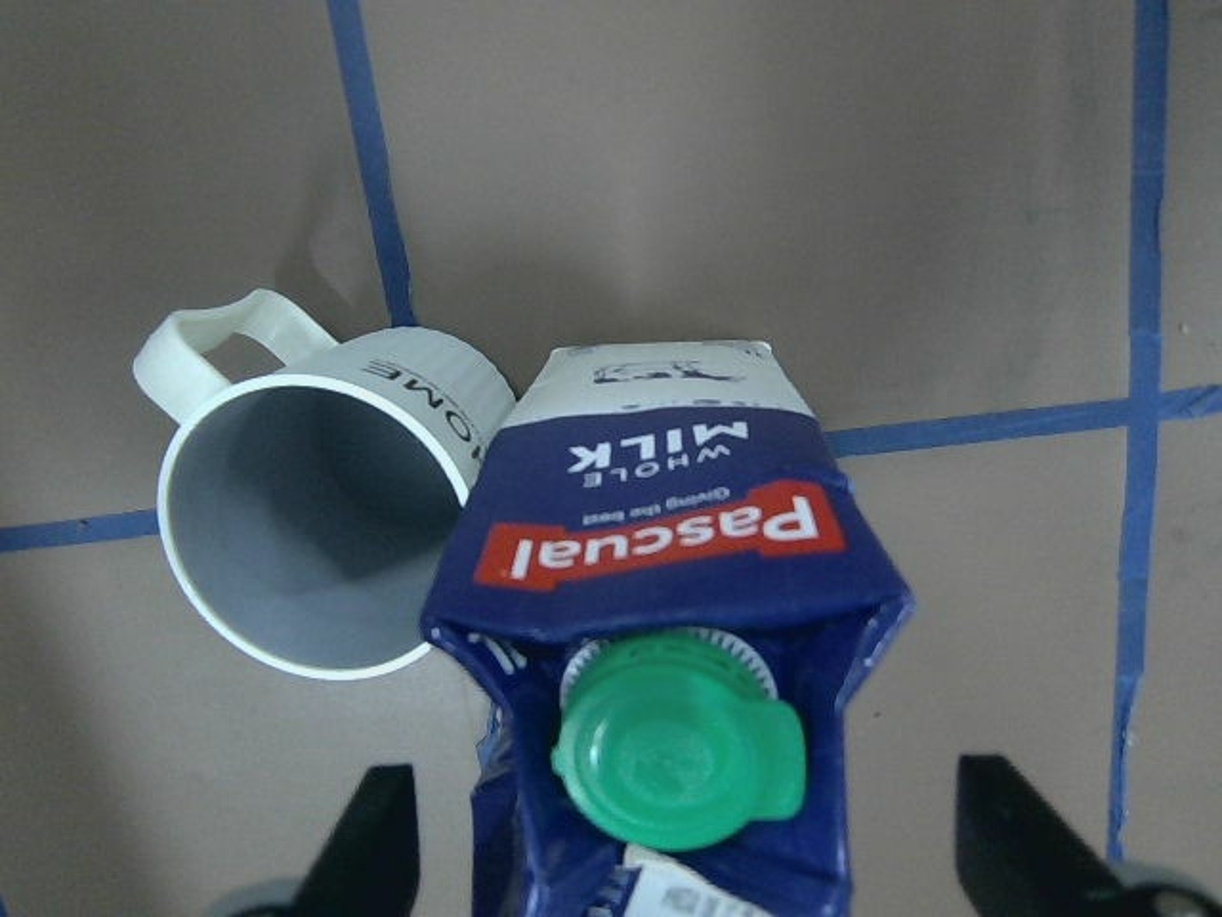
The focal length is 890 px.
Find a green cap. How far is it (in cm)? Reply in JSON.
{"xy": [676, 749], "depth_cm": 12.3}
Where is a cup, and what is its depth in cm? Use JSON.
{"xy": [316, 482], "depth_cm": 30.3}
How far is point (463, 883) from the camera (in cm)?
37.7
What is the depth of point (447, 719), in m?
0.353
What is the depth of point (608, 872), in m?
0.133
